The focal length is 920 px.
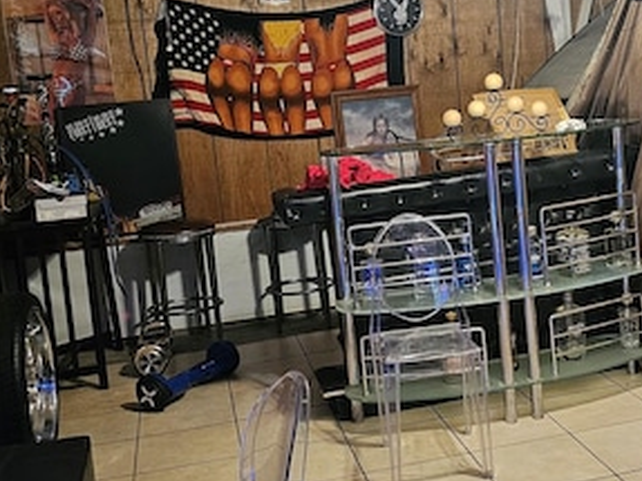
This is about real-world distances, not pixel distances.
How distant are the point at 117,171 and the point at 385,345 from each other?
2.34m

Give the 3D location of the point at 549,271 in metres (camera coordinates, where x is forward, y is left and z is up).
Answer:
(3.86, -0.98, -0.14)

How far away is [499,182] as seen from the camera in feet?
12.6

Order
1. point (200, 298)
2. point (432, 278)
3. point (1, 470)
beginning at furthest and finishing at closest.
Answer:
point (200, 298)
point (432, 278)
point (1, 470)

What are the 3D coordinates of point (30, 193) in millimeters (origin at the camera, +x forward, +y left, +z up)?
(4815, 1411, 236)

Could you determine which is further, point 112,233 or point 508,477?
point 112,233

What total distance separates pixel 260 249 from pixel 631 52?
8.58 feet

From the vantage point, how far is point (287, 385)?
82.1 inches

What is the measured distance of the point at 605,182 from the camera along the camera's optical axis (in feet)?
13.3

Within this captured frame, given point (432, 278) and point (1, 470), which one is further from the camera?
point (432, 278)

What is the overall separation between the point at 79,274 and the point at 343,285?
89.6 inches

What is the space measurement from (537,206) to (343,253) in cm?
94

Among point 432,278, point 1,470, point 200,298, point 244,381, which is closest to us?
point 1,470

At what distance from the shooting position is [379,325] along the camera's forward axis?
3.91m

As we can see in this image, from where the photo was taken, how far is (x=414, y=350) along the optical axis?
3.56 metres

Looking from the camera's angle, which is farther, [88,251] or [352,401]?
[88,251]

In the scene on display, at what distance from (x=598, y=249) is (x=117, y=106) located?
2791 millimetres

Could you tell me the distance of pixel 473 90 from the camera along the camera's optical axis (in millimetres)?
6051

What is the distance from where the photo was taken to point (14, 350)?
3.46 m

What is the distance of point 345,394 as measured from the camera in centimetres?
394

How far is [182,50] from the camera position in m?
5.72

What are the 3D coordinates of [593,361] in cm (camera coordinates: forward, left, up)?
(389, -118, -53)

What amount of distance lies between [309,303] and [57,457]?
291cm
